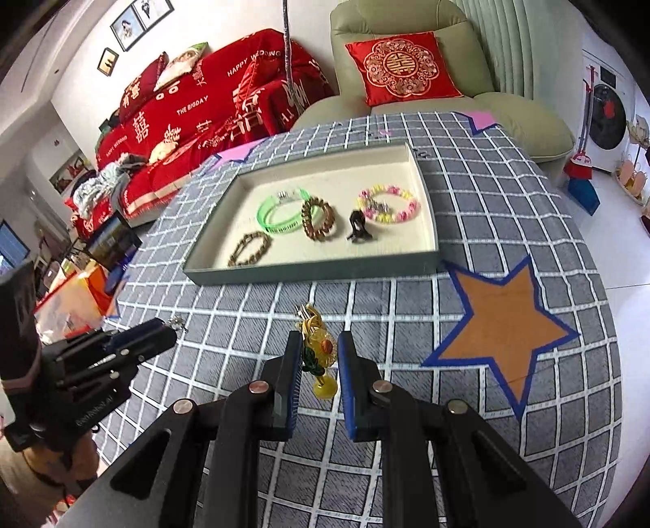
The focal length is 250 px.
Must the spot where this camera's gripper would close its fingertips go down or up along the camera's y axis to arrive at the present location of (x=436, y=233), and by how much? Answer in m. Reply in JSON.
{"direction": "up", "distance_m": 0.076}

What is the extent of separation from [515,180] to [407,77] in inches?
31.31

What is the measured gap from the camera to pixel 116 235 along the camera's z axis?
23.26 inches

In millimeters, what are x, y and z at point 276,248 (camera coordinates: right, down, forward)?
(-50, -35, 296)

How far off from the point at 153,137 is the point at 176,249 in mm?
1913

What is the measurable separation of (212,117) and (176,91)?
426 millimetres

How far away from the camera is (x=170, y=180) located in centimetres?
116.8

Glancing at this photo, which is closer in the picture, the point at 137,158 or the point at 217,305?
the point at 217,305

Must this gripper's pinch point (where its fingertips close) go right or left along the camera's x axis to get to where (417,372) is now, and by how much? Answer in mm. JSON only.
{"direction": "right", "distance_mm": 77}

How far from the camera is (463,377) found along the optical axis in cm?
16.0

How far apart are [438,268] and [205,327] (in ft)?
0.85

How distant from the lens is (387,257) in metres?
0.21

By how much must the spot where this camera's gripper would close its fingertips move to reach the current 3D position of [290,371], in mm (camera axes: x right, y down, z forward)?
(-11, -4, -47)

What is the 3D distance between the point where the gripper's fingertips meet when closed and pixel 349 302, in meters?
0.10

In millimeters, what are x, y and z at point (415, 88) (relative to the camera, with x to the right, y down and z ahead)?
(381, -743, 716)

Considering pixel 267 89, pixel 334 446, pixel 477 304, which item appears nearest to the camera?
pixel 334 446

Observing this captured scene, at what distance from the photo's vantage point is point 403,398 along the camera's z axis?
0.07 metres

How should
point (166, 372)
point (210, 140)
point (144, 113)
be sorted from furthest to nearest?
point (144, 113) > point (210, 140) > point (166, 372)

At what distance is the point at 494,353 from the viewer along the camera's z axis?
0.524ft

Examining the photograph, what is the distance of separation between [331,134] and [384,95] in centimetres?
58.4

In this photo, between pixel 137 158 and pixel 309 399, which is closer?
pixel 309 399

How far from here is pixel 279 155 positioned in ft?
1.52

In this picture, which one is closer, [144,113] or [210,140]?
[210,140]

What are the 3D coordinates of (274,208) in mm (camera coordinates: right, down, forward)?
(-63, -100, 345)

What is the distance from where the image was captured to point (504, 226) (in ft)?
0.73

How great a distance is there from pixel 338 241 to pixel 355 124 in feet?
1.16

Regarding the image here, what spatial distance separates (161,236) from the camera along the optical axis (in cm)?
43.3
